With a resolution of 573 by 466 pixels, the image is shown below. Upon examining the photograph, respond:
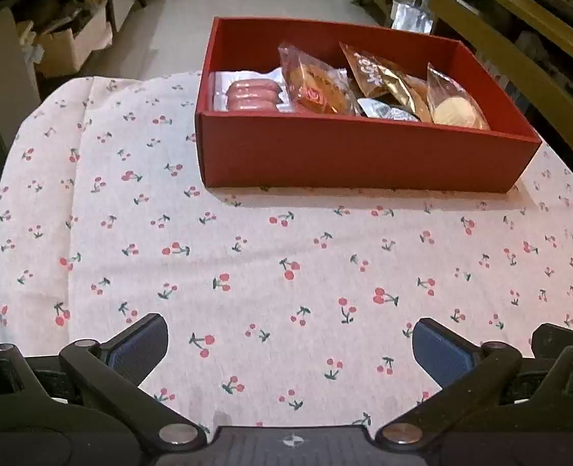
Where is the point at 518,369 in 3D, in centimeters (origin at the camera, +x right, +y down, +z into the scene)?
(6.0, 3.5, 8.1)

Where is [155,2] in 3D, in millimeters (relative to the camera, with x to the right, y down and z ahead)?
(-560, -974, 1334)

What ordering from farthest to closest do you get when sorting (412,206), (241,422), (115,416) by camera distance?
1. (412,206)
2. (241,422)
3. (115,416)

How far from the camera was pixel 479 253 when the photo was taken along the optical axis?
0.927ft

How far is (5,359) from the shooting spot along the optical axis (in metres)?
0.072

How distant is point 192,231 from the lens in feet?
0.879

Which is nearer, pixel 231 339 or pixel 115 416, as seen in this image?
pixel 115 416

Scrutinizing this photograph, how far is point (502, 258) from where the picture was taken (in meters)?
0.282

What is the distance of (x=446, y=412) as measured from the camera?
65 millimetres

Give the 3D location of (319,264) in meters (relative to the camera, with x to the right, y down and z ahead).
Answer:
(0.023, 0.022, 0.263)

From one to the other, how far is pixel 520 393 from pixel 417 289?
0.595ft

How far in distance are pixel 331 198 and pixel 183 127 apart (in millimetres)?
155

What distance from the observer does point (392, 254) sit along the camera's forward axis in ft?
0.896

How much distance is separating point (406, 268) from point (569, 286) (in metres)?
0.169

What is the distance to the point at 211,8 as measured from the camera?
1.294m

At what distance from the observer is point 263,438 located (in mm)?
60

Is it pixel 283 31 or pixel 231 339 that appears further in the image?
pixel 283 31

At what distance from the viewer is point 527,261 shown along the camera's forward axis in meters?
0.284

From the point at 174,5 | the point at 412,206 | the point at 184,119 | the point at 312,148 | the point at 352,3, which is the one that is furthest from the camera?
the point at 352,3

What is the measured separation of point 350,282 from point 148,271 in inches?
5.40

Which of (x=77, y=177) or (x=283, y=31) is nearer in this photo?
(x=77, y=177)

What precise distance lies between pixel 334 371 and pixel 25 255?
0.224 m

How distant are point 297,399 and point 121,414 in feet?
0.520
